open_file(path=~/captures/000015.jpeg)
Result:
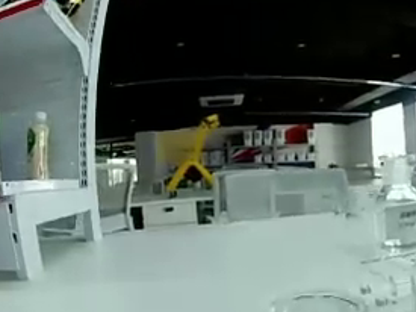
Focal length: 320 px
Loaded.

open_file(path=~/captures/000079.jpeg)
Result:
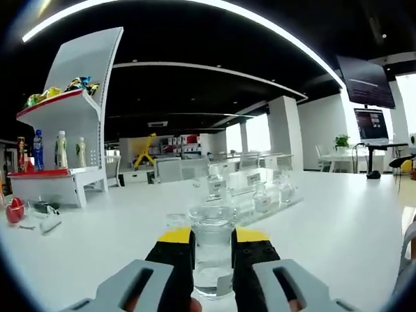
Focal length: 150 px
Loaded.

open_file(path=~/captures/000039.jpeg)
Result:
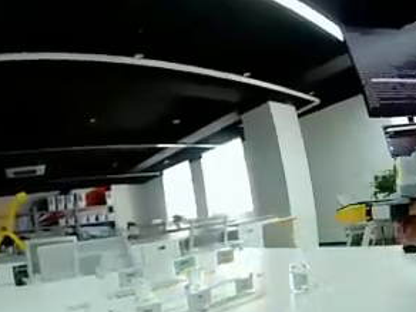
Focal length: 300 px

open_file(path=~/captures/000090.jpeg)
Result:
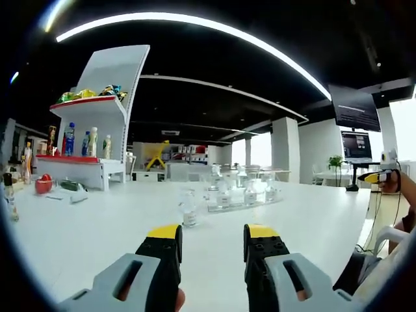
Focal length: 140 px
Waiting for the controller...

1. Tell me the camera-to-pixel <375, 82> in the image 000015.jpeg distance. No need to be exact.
472 cm
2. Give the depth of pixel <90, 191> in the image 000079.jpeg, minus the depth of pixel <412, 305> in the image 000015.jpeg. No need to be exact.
59 cm
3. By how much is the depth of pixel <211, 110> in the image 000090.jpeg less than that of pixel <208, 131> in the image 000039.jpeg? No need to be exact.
149 cm
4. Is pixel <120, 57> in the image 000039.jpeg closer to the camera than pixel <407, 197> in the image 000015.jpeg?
no
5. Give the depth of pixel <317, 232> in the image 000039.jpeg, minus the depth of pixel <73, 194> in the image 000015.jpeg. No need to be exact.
401 cm
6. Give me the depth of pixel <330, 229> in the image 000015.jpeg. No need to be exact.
71 cm
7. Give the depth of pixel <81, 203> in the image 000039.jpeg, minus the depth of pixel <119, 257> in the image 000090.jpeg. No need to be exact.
518 cm
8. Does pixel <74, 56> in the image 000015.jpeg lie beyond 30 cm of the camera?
yes
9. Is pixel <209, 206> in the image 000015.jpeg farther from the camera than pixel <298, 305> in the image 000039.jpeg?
yes
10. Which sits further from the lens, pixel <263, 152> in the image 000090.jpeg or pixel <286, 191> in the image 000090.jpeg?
pixel <263, 152> in the image 000090.jpeg
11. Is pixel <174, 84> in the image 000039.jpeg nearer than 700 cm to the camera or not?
yes
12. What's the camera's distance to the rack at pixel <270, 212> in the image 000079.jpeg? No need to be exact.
37 cm
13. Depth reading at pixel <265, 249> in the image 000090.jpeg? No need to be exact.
6 cm
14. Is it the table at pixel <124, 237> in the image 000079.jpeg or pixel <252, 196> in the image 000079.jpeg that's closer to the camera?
the table at pixel <124, 237> in the image 000079.jpeg
